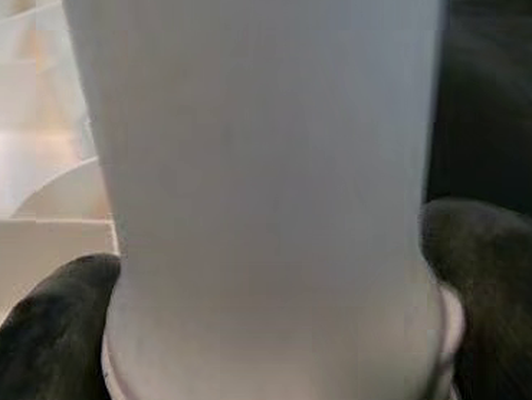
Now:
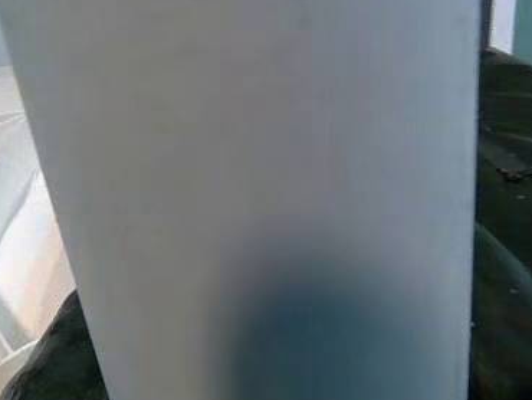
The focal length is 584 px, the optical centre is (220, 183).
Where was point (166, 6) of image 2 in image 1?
out of view
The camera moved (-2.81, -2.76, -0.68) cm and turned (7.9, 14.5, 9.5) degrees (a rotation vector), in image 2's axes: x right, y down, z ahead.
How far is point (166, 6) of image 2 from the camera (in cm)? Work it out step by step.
Same point in image 1: out of view, so can't triangulate
Depth ≈ 5.3 cm
